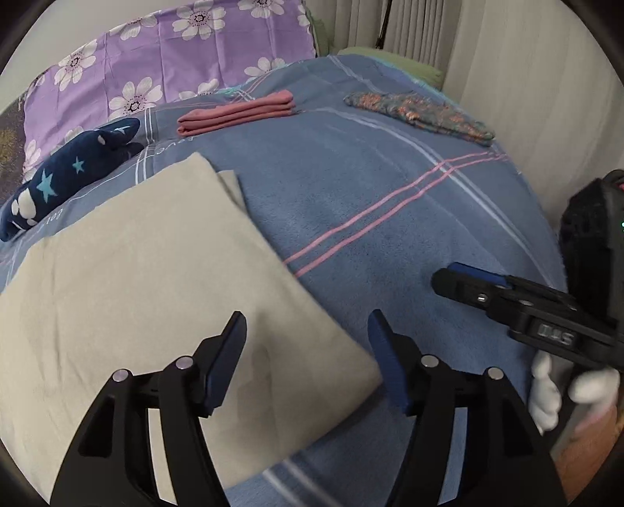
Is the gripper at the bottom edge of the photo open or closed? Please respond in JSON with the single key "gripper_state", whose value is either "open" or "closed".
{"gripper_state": "open"}
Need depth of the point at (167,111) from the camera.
0.474 meters
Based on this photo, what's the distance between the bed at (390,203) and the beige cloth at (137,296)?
0.225 meters
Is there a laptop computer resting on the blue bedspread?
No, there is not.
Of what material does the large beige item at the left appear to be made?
Woven fabric
